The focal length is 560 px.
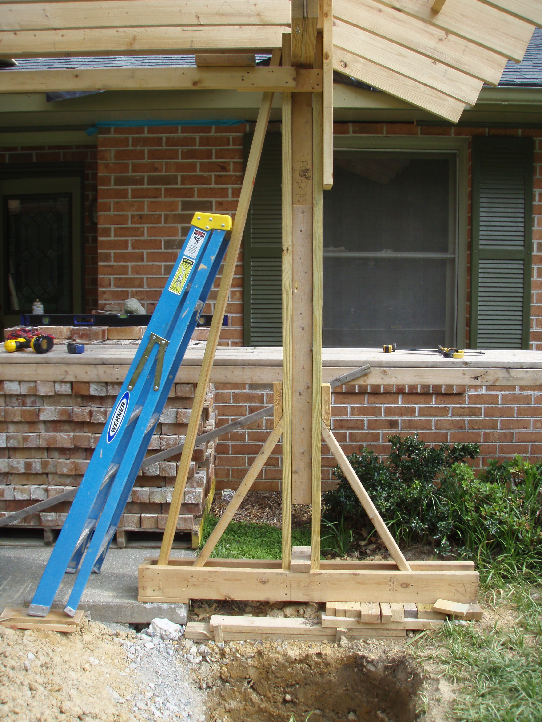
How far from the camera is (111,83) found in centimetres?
277

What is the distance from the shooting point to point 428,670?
2.71 m

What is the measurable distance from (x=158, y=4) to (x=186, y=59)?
1.95m

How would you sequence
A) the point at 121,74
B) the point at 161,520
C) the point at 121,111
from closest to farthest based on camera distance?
the point at 121,74, the point at 161,520, the point at 121,111

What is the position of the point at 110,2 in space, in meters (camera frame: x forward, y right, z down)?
(2.88, -0.83, -1.85)

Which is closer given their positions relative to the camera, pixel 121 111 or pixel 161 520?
pixel 161 520

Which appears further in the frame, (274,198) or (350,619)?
(274,198)

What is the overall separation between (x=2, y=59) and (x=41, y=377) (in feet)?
8.62

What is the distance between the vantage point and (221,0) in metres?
3.00

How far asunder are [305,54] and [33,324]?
295 cm

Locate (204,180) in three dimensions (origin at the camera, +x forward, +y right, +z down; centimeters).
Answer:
(499, -59, -162)

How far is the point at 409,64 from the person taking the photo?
137 inches

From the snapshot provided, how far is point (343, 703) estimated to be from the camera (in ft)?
9.20

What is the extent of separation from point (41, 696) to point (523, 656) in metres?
2.27

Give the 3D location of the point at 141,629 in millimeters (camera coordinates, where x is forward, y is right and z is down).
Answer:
(3070, -714, 1481)

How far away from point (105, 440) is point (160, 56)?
371cm

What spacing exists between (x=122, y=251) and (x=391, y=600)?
3670mm

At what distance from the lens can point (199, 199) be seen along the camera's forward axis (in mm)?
5004

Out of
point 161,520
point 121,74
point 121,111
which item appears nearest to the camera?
point 121,74

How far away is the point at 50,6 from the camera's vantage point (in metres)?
2.86

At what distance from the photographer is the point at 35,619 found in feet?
9.25

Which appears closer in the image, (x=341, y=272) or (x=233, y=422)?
(x=233, y=422)

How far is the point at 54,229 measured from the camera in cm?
624
